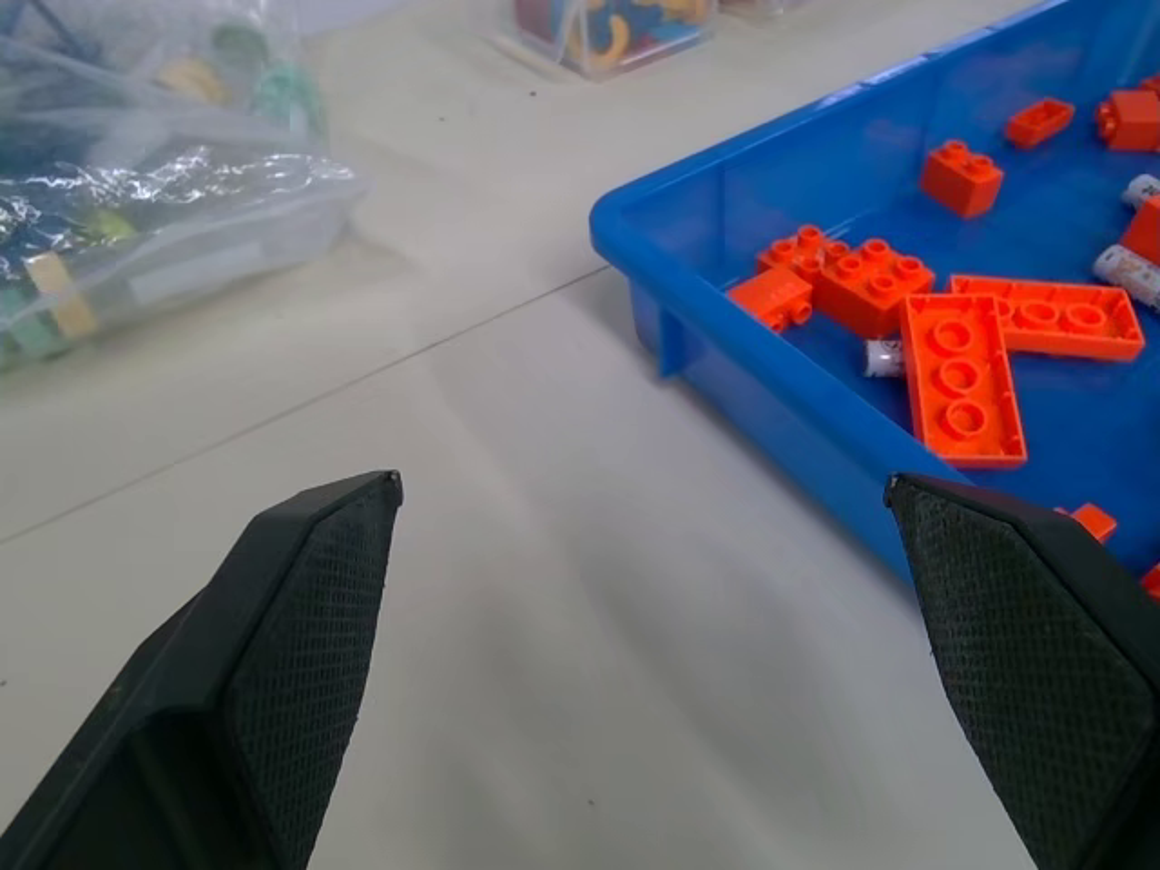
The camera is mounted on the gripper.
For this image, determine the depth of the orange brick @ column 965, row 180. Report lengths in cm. It's 29.0 cm away.
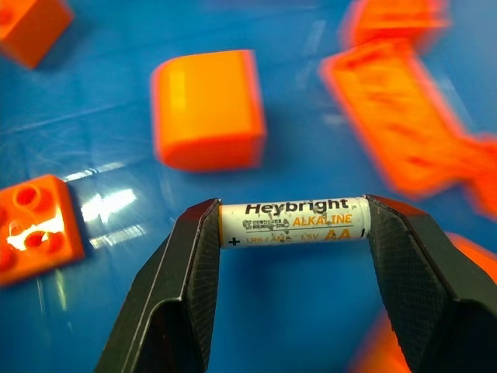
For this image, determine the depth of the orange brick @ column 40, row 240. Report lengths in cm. It's 10.8 cm away.
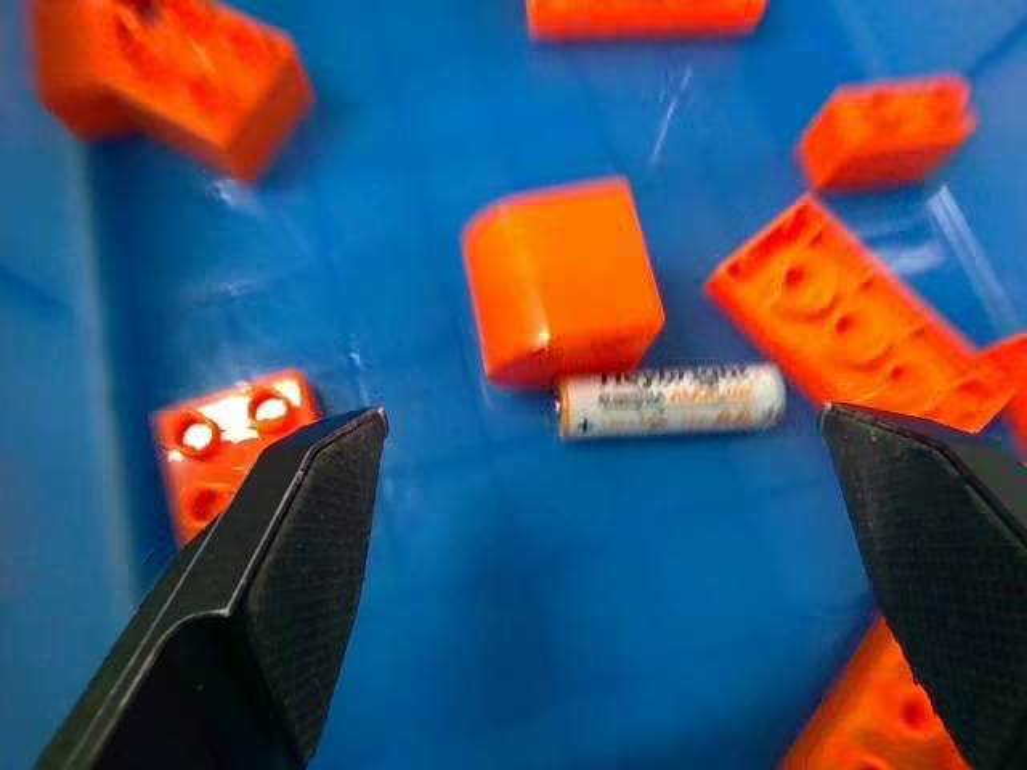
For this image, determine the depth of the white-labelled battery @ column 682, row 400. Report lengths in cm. It's 13.2 cm away.
